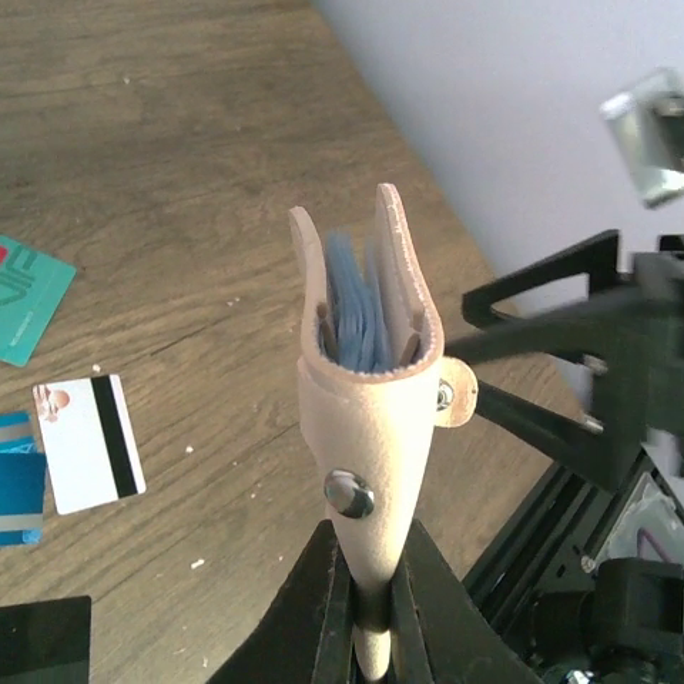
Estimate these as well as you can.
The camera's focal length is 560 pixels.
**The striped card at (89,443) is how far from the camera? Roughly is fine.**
The depth is 37 centimeters.

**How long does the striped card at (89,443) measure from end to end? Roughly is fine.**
Somewhere around 8 centimeters.

